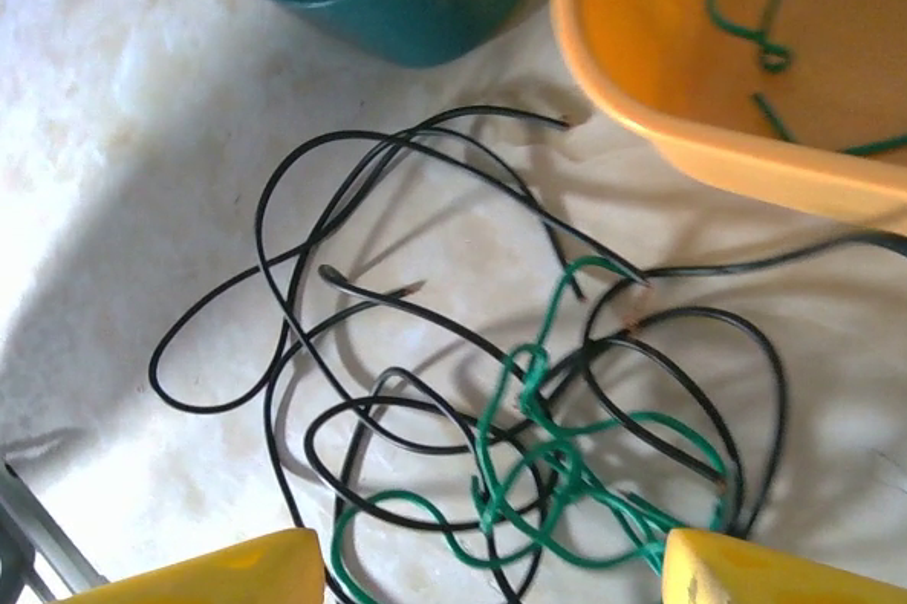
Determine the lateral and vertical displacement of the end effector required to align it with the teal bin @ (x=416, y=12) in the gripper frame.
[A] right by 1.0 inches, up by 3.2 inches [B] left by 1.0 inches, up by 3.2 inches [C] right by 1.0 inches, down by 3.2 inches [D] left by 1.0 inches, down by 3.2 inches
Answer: B
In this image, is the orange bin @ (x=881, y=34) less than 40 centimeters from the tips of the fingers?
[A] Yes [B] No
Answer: A
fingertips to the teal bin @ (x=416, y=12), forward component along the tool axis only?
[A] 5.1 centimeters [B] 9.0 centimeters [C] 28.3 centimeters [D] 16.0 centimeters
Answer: D
